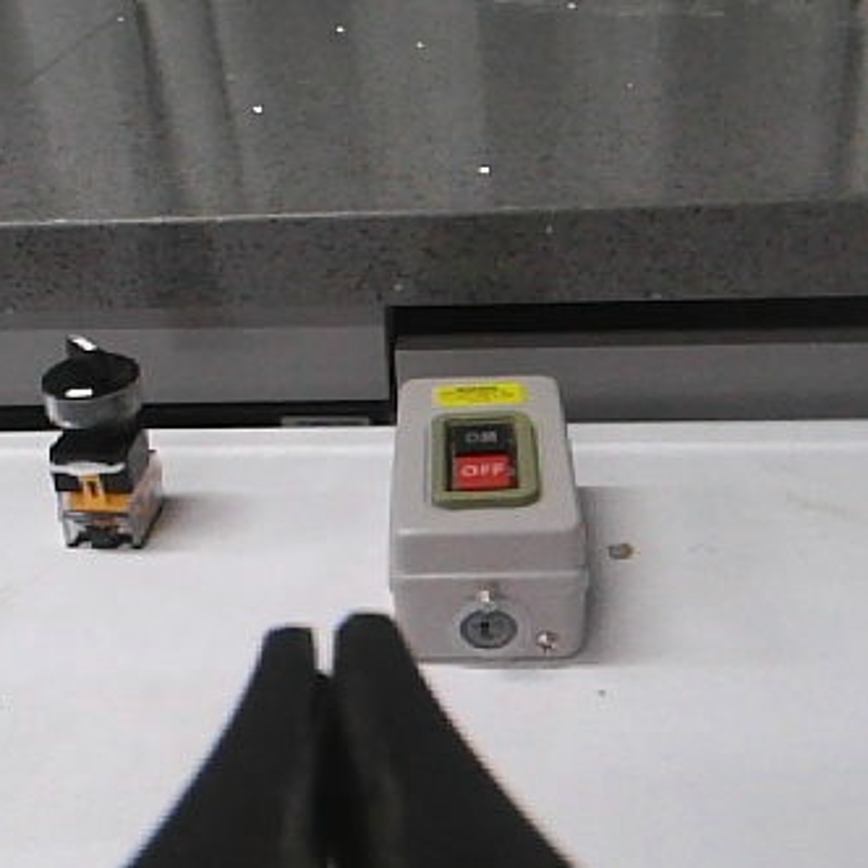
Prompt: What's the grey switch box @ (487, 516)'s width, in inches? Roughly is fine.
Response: 2 inches

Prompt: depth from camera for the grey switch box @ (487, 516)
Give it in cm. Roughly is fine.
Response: 38 centimetres

